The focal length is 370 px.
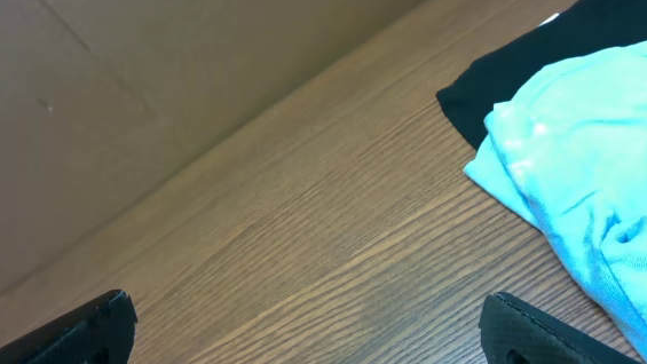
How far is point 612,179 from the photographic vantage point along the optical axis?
233mm

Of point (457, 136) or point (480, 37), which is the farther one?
point (480, 37)

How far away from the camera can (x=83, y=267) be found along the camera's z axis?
21.97 inches

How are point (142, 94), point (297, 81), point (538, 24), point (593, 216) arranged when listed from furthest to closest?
1. point (297, 81)
2. point (142, 94)
3. point (538, 24)
4. point (593, 216)

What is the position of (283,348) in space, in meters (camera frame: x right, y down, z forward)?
(-0.031, 0.126, 0.283)

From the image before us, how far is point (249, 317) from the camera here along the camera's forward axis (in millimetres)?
321

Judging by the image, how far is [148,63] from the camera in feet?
1.700

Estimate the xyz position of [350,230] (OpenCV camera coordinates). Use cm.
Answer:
(2.4, 4.3, 33.2)

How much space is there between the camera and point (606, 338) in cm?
19.5

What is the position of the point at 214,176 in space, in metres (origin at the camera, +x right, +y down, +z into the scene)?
(-0.162, -0.008, 0.545)

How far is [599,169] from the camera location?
24.0 centimetres

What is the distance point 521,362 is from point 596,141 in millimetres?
229

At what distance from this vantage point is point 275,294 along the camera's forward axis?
1.064 feet

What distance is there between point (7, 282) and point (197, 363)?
556mm

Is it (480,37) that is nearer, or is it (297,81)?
(480,37)

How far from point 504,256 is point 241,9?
18.63 inches

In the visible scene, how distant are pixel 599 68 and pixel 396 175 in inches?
7.00

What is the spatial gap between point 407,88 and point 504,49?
0.355 feet

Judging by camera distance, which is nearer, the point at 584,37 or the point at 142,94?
the point at 584,37

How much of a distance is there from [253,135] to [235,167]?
0.235 feet

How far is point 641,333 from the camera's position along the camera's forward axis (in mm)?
173

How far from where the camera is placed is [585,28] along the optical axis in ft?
1.178

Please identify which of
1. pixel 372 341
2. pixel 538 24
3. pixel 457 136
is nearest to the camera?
pixel 372 341
